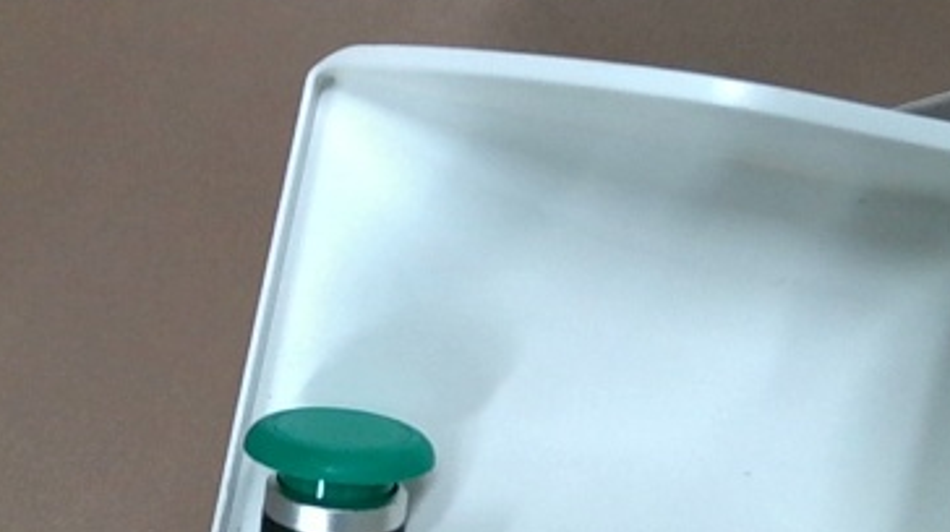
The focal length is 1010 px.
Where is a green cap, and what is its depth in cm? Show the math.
Location: (337, 457)
Opposite edges: (243, 443), (429, 470)
Size in pixels = √((429 - 243)² + (470 - 443)²) = 188 px
True size ≈ 3.7 cm
Depth = focal length · true size / size in pixels = 1010 · 3.7 / 188 = 19.9 cm
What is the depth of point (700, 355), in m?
0.22
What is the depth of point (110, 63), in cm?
31.1
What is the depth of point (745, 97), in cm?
16.3
